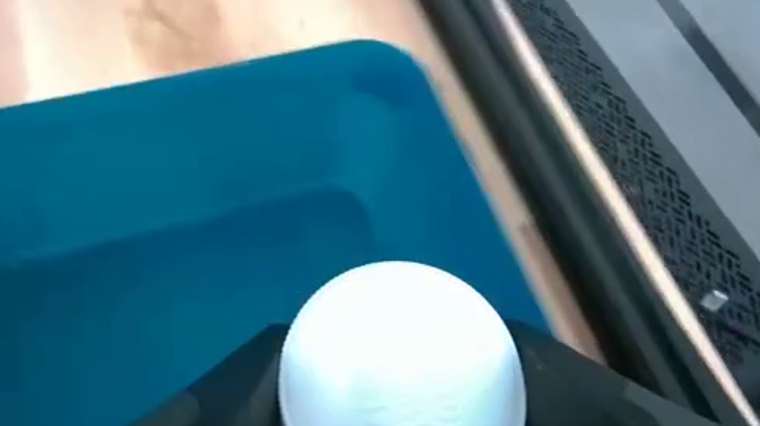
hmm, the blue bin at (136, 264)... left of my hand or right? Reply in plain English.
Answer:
The lateral correction needed for the blue bin at (136, 264) is to the left.
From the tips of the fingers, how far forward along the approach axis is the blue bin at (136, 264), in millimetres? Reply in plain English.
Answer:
Along the gripper's pointing direction, the blue bin at (136, 264) lies ahead of the fingertips by 77 millimetres.
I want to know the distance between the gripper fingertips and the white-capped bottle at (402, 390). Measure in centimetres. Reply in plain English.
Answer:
From the end effector fingertips to the white-capped bottle at (402, 390) it is 2.2 centimetres.
